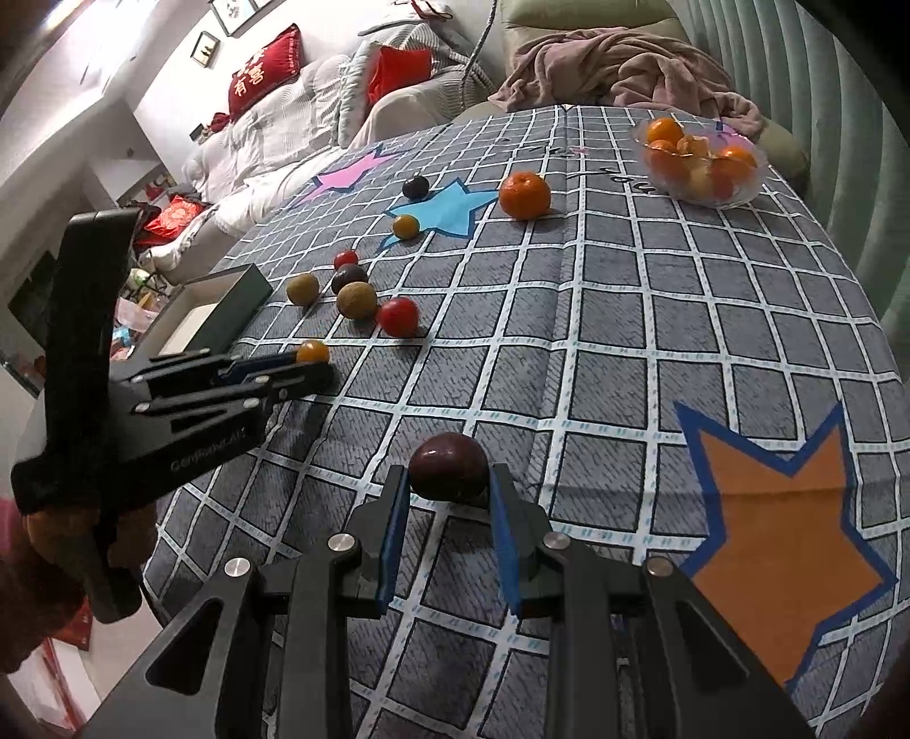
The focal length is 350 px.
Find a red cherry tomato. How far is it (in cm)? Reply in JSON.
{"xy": [399, 314], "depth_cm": 18.4}
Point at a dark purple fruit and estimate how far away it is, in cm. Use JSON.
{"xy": [450, 468], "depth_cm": 11.4}
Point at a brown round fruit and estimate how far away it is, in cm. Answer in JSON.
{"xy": [358, 296], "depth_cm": 21.0}
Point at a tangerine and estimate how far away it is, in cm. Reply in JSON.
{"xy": [522, 193], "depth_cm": 21.7}
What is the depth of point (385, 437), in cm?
16.5
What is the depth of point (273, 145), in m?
1.517
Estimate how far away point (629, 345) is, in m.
0.150
